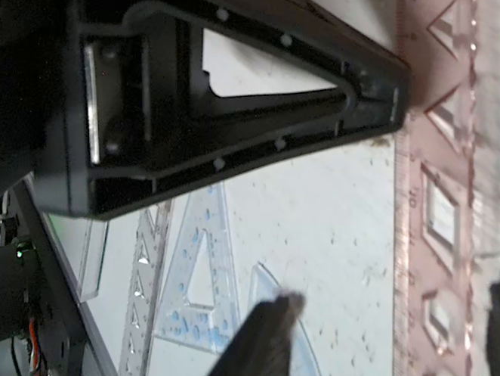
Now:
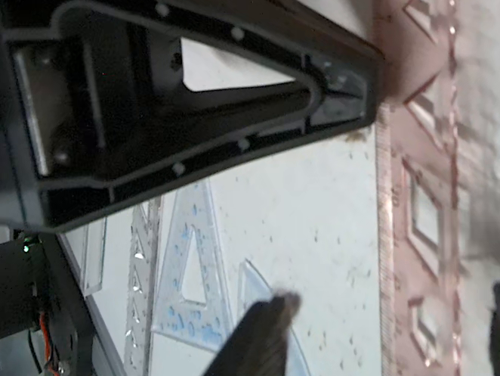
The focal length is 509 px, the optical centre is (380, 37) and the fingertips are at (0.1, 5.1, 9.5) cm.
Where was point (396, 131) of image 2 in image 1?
[416, 138]
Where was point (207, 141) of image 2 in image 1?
[246, 140]
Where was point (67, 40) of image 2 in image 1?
[131, 38]
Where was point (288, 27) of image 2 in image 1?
[329, 37]
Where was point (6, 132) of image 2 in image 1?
[65, 120]
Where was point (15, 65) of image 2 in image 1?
[84, 58]
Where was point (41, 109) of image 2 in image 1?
[100, 100]
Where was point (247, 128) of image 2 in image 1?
[284, 128]
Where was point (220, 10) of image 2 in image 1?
[271, 19]
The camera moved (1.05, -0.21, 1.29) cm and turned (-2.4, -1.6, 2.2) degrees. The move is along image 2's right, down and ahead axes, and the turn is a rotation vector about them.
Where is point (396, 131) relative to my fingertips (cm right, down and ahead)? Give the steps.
Match in image 1: (416, 138)
Lens distortion: small
Without the rotation = (416, 138) rotated by (2.4, 1.6, -2.2) degrees = (433, 115)
Disparity in x = 433 − 396 = 37 px
Pixels from centre = 433 − 380 = 53 px
Depth = (focal length × move right − pixels from centre × move ahead) ÷ disparity = (509 × 1.05 − 53 × 1.29) ÷ 37 = (534.45 − 68.37) ÷ 37 = 466.08 ÷ 37 = 12.6 cm
Right of the camera = (x − centre x) × depth ÷ focal length = (396 − 380) × 12.6 ÷ 509 = 0.4 cm
Down from the camera = (y − centre y) × depth ÷ focal length = (131 − 37) × 12.6 ÷ 509 = 2.3 cm
From the fingertips = (right, down, depth) − fingertips = (0.4, 2.3, 12.6) − (0.1, 5.1, 9.5) = (0.3, -2.8, 3.1) cm
Between the fingers? no
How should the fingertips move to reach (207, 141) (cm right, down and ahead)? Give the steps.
Match in image 1: (246, 140)
Lens distortion: small
Without the rotation = (246, 140) rotated by (2.4, 1.6, -2.2) degrees = (266, 122)
Disparity in x = 266 − 207 = 59 px
Pixels from centre = 266 − 380 = -114 px
Depth = (focal length × move right − pixels from centre × move ahead) ÷ disparity = (509 × 1.05 − (-114) × 1.29) ÷ 59 = (534.45 − (-147.06)) ÷ 59 = 681.51 ÷ 59 = 11.6 cm
Right of the camera ≈ -3.9 cm
Down from the camera ≈ 2.2 cm
From the fingertips = (right, down, depth) − fingertips = (-3.9, 2.2, 11.6) − (0.1, 5.1, 9.5) = (-4.0, -2.9, 2.1) cm
Between the fingers? no
